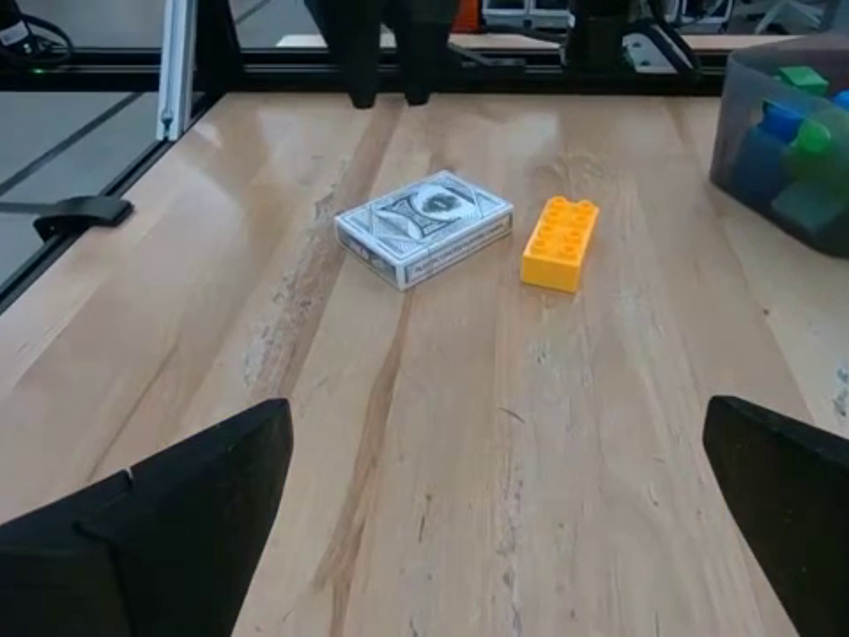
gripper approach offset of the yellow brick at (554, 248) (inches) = 8.6
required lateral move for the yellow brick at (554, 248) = right
